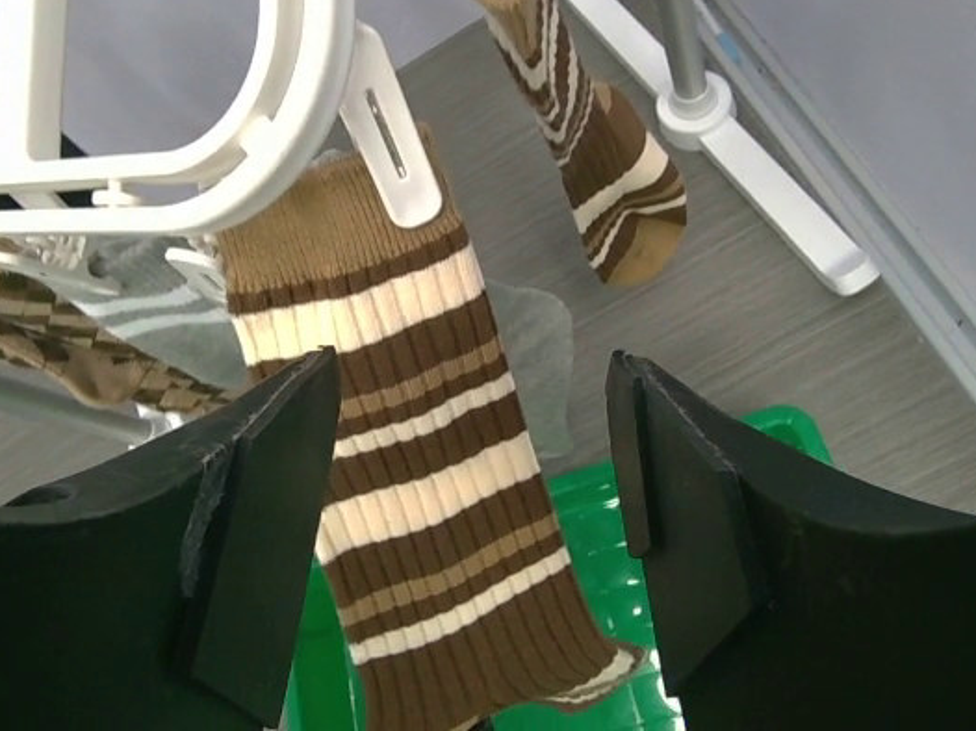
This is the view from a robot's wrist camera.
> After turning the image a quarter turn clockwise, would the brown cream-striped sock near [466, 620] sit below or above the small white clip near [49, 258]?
below
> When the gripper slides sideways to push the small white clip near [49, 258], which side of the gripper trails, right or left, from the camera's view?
right
